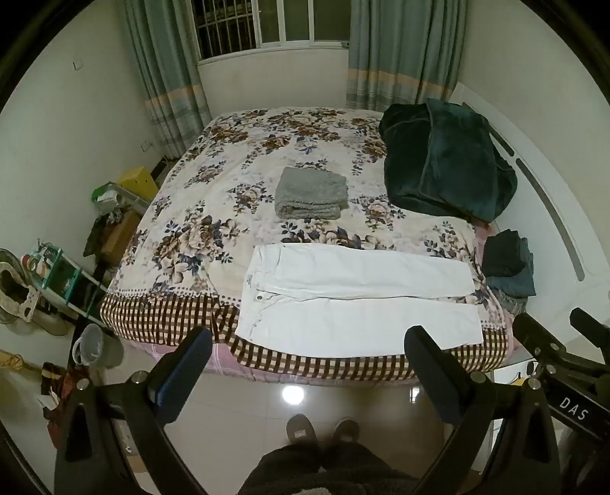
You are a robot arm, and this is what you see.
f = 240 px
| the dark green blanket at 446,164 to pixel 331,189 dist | 56.5 cm |
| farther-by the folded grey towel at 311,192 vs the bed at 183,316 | 21.1 cm |
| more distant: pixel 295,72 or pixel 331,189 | pixel 295,72 |
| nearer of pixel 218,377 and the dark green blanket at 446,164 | the dark green blanket at 446,164 |
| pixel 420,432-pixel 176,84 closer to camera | pixel 420,432 |
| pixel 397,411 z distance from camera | 100.6 cm |
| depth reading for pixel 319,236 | 98.3 cm |
